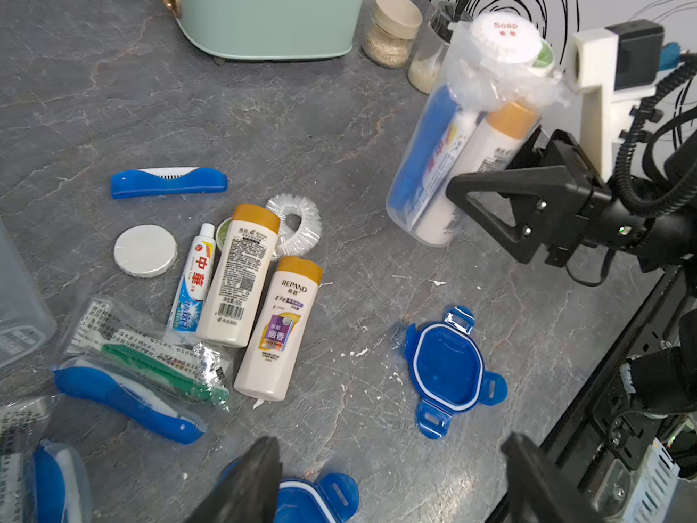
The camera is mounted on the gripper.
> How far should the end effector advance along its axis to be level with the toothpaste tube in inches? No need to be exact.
8
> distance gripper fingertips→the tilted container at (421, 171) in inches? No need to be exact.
8
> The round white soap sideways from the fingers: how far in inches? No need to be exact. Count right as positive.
-8
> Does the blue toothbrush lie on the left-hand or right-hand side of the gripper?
left
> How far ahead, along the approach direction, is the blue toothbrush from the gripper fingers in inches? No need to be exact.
5
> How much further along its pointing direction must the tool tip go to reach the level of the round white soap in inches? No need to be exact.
8
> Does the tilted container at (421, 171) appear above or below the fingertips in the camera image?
Above
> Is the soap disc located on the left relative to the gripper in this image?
No
